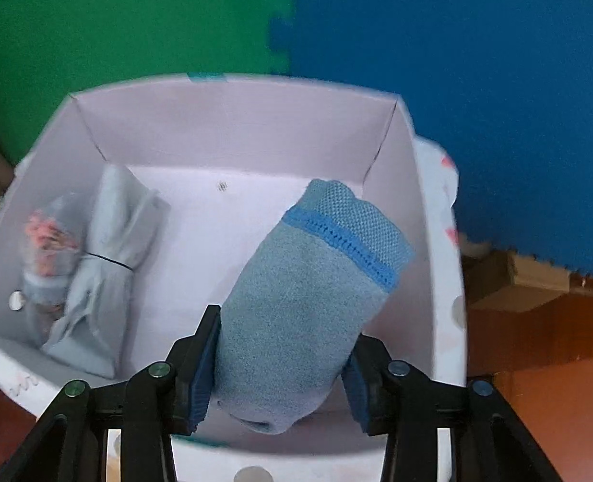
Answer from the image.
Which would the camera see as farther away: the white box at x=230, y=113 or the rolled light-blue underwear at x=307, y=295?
The white box.
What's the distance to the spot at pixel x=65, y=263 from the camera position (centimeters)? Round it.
18 cm.
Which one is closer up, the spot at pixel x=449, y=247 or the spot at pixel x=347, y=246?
The spot at pixel x=347, y=246.
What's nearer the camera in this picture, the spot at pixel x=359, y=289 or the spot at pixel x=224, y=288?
The spot at pixel x=359, y=289.
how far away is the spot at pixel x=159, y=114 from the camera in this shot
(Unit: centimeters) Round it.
23 cm.
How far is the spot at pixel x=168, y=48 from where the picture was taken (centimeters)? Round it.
28 cm.
